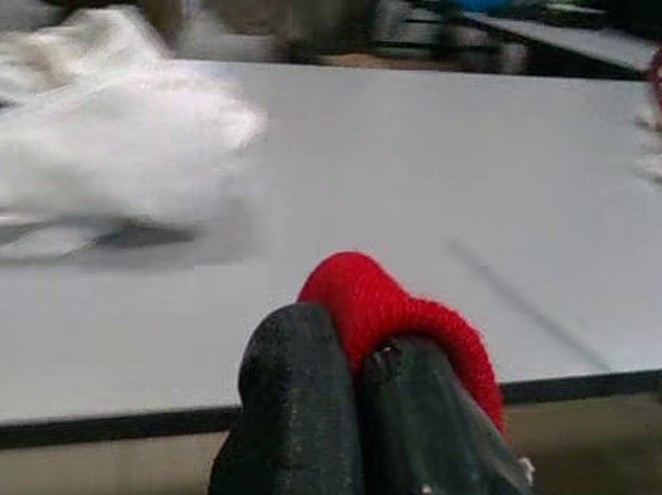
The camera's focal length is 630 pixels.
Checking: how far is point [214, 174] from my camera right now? 401 millimeters
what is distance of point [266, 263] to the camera 370 millimeters
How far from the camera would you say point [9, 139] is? 364 millimeters
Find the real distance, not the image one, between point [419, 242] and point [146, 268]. 182 millimeters
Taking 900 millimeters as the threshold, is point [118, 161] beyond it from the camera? no
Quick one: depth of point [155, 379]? 269 millimeters
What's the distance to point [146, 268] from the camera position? 349 millimeters
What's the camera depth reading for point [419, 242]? 425 millimeters
